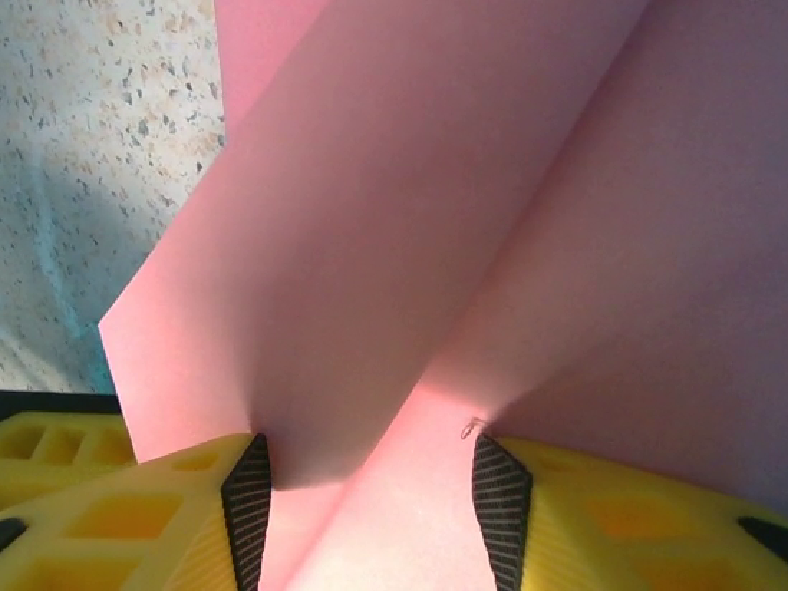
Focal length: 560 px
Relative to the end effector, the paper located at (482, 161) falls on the right.
